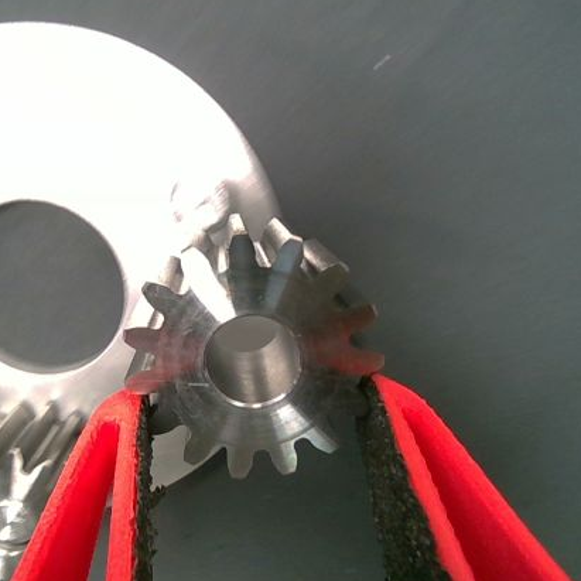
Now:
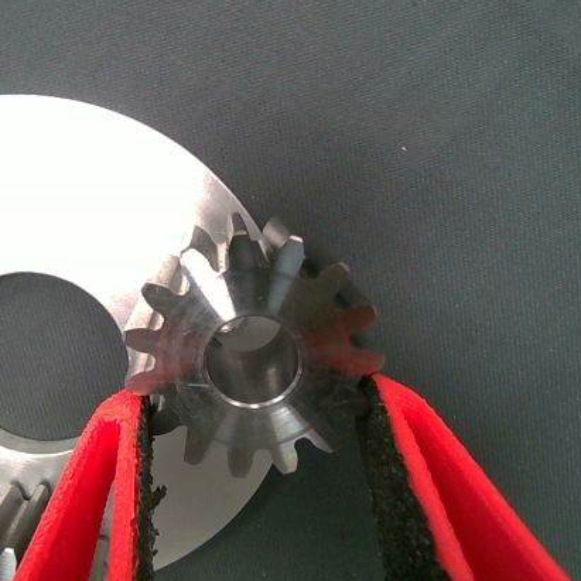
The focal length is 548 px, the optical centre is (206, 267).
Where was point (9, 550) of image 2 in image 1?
[15, 450]
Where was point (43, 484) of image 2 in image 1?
[48, 404]
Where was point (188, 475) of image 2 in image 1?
hidden
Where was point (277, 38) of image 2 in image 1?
out of view
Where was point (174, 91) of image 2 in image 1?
[158, 21]
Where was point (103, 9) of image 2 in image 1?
out of view
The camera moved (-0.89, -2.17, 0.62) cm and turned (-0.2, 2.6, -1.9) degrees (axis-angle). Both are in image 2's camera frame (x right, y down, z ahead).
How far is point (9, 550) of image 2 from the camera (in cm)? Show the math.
Same point in image 1: (15, 450)
Lens distortion: small
Corrected for the turn = (15, 450) rotated by (0.2, -2.6, 1.9) degrees = (-19, 444)
Parallax in y = 444 - 550 = -106 px
Pixels from centre = 444 - 267 = 177 px
Depth = (focal length × move down - pixels from centre × move ahead) / parallax = (548 × (-2.17) - 177 × 0.62) / (-106) = (-1189.16 - 109.74) / (-106) = -1298.9 / (-106) = 12.3 cm
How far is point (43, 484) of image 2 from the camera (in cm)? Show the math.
Same point in image 1: (48, 404)
Lens distortion: small
Corrected for the turn = (48, 404) rotated by (0.2, -2.6, 1.9) degrees = (16, 398)
Parallax in y = 398 - 484 = -86 px
Pixels from centre = 398 - 267 = 131 px
Depth = (focal length × move down - pixels from centre × move ahead) / parallax = (548 × (-2.17) - 131 × 0.62) / (-86) = (-1189.16 - 81.22) / (-86) = -1270.38 / (-86) = 14.8 cm
